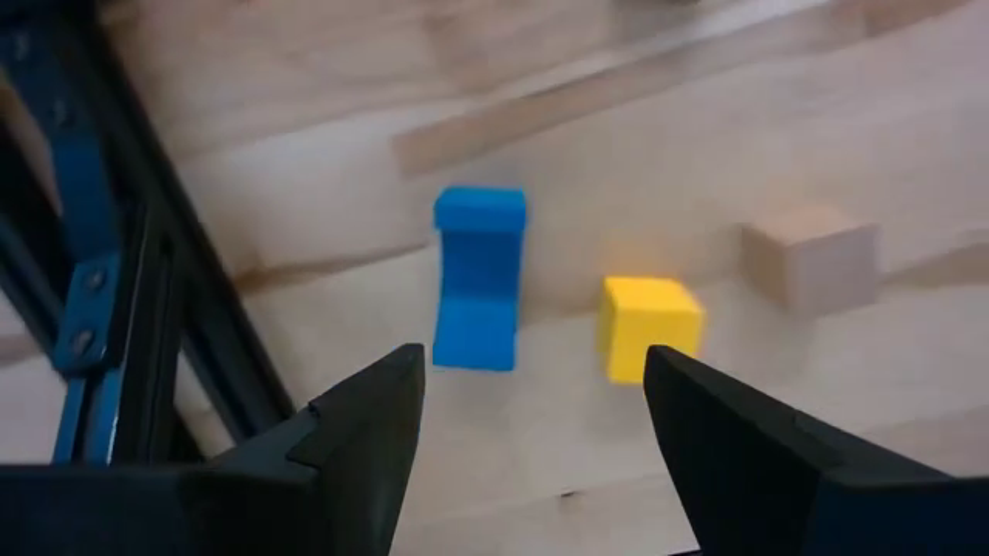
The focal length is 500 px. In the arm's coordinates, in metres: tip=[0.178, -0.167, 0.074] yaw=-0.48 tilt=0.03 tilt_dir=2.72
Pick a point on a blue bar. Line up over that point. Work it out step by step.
Blue bar: pixel (475, 278)
Where the gripper would land: (531, 251)
Error right in the picture ≈ -0.021 m
Error up in the picture ≈ -0.004 m
Picture right, in the arm's axes = (cos(yaw), sin(yaw)) = (cos(-0.48), sin(-0.48)) = (0.887, -0.462)
Picture up, in the arm's axes = (-sin(yaw), cos(yaw)) = (0.462, 0.887)
Move = error right × picture right + error up × picture up = -0.021 × (0.887, -0.462) + (-0.004) × (0.462, 0.887) = (-0.020, 0.006) m
New position = tip + move = (0.178, -0.167) + (-0.020, 0.006) = (0.158, -0.161) m
Distance to move = √((-0.020)² + 0.006²) = 0.021 m
Lined up before the move (within 0.02 m)? 0.021 ≥ 0.02, so no
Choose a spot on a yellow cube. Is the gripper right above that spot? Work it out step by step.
Yellow cube: pixel (649, 323)
Where the gripper would land: (531, 251)
Error right in the picture ≈ 0.040 m
Error up in the picture ≈ -0.015 m
Picture right, in the arm's axes = (cos(yaw), sin(yaw)) = (cos(-0.48), sin(-0.48)) = (0.887, -0.462)
Picture up, in the arm's axes = (-sin(yaw), cos(yaw)) = (0.462, 0.887)
Move = error right × picture right + error up × picture up = 0.040 × (0.887, -0.462) + (-0.015) × (0.462, 0.887) = (0.029, -0.032) m
New position = tip + move = (0.178, -0.167) + (0.029, -0.032) = (0.207, -0.199) m
Distance to move = √(0.029² + (-0.032)²) = 0.043 m
Lined up (within 0.02 m)? 0.043 ≥ 0.02, so no
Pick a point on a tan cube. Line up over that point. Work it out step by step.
Tan cube: pixel (810, 264)
Where the gripper would land: (531, 251)
Error right in the picture ≈ 0.094 m
Error up in the picture ≈ 0.003 m
Picture right, in the arm's axes = (cos(yaw), sin(yaw)) = (cos(-0.48), sin(-0.48)) = (0.887, -0.462)
Picture up, in the arm's axes = (-sin(yaw), cos(yaw)) = (0.462, 0.887)
Move = error right × picture right + error up × picture up = 0.094 × (0.887, -0.462) + 0.003 × (0.462, 0.887) = (0.085, -0.041) m
New position = tip + move = (0.178, -0.167) + (0.085, -0.041) = (0.263, -0.208) m
Distance to move = √(0.085² + (-0.041)²) = 0.094 m
Lined up before the move (within 0.02 m)? 0.094 ≥ 0.02, so no
